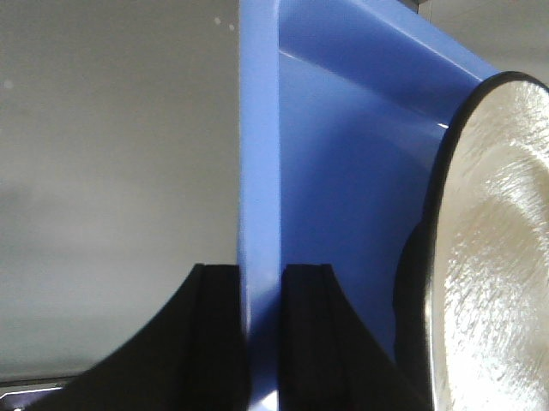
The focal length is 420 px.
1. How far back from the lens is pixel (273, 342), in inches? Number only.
3.8
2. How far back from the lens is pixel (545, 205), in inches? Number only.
8.7
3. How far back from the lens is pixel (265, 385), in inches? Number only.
3.8
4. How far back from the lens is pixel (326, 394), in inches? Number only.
2.6
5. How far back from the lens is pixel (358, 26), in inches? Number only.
6.3
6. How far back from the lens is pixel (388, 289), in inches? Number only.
7.3
